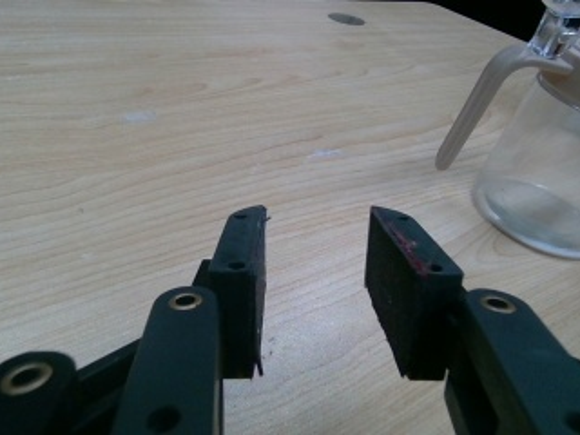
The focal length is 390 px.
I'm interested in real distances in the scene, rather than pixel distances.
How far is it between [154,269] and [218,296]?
0.103 meters

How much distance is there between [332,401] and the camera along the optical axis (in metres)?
0.138

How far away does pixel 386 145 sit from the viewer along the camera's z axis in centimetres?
27.9

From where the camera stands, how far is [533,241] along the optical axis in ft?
0.709

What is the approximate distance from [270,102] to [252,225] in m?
0.226

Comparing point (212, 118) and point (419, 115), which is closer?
point (212, 118)

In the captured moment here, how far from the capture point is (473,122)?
20.3 centimetres

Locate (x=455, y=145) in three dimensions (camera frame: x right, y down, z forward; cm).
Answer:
(8.9, -3.8, 21.2)

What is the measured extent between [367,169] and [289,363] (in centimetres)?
14.5

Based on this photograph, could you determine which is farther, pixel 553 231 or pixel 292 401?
pixel 553 231

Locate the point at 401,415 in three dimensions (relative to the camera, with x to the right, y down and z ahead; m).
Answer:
(0.039, 0.069, 0.138)

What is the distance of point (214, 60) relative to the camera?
0.344 metres

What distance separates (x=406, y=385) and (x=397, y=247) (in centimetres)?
8.7

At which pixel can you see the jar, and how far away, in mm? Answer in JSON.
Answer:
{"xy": [566, 173], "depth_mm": 194}

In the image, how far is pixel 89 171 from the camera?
0.682 feet

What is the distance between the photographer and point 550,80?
7.34 inches

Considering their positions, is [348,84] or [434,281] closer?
[434,281]

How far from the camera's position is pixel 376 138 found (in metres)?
0.284
